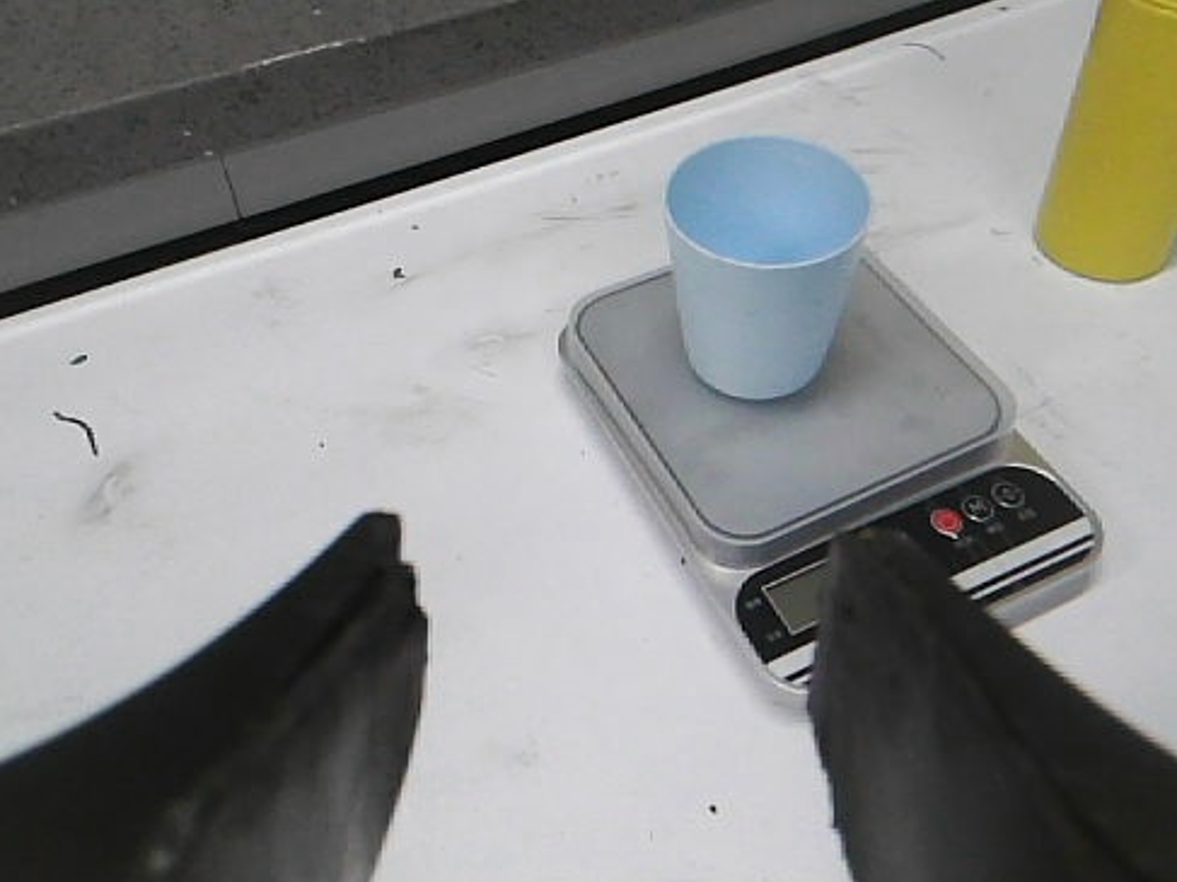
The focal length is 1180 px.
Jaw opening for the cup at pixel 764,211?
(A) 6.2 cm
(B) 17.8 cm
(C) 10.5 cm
(A)
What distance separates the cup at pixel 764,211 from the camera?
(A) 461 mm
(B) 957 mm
(A)
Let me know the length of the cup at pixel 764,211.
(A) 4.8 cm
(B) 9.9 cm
(B)
